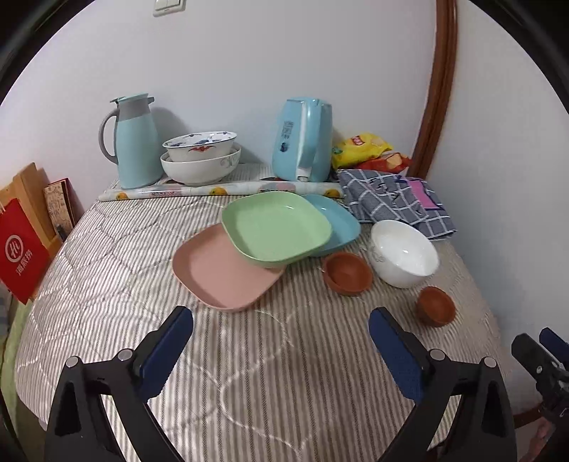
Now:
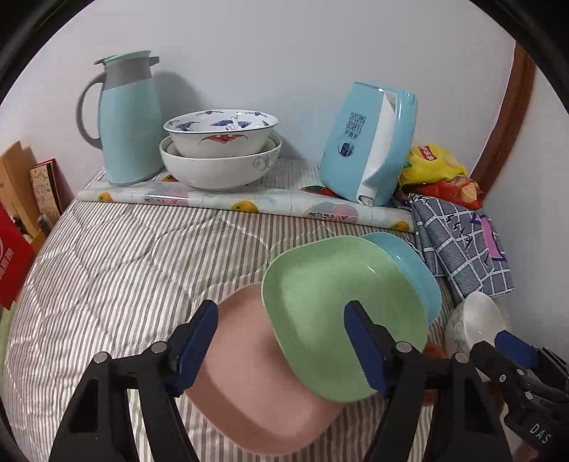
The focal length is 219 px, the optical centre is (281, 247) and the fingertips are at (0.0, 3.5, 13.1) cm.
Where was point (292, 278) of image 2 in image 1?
[241, 215]
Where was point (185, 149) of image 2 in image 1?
[177, 159]
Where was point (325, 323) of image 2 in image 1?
[261, 235]
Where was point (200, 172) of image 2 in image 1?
[187, 172]
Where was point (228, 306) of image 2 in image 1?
[205, 238]
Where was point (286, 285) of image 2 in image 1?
[238, 219]
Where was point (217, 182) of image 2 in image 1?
[199, 178]
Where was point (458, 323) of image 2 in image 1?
[372, 242]
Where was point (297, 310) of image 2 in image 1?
[246, 231]
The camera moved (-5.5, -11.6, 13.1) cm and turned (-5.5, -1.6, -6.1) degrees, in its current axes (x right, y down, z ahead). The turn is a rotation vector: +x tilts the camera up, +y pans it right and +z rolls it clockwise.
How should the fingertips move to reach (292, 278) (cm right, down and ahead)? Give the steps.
In image 1: (241, 215)
Lens distortion: small
Without the rotation = (241, 215) rotated by (5.5, 1.6, 6.1) degrees = (251, 190)
Disparity in y = 190 − 278 = -88 px
Pixels from centre = 190 − 247 = -57 px
Depth = (focal length × move down − pixels from centre × move ahead) ÷ disparity = (219 × (-11.6) − (-57) × 13.1) ÷ (-88) = (-2540.4 − (-746.7)) ÷ (-88) = -1793.7 ÷ (-88) = 20.4 cm
Right of the camera = (x − centre x) × depth ÷ focal length = (292 − 281) × 20.4 ÷ 219 = 1.0 cm
Down from the camera = (y − centre y) × depth ÷ focal length = (278 − 247) × 20.4 ÷ 219 = 2.9 cm
From the fingertips = (right, down, depth) − fingertips = (1.0, 2.9, 20.4) − (0.0, 3.5, 13.1) = (1.0, -0.6, 7.3) cm
Between the fingers? no
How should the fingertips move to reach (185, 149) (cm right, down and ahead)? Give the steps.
In image 1: (177, 159)
Lens distortion: too large to triangulate
Depth by eye ≈ 25.9 cm
Right of the camera ≈ -13.2 cm
Down from the camera ≈ -13.6 cm
From the fingertips = (right, down, depth) − fingertips = (-13.2, -13.6, 25.9) − (0.0, 3.5, 13.1) = (-13.2, -17.1, 12.8) cm
Between the fingers? no
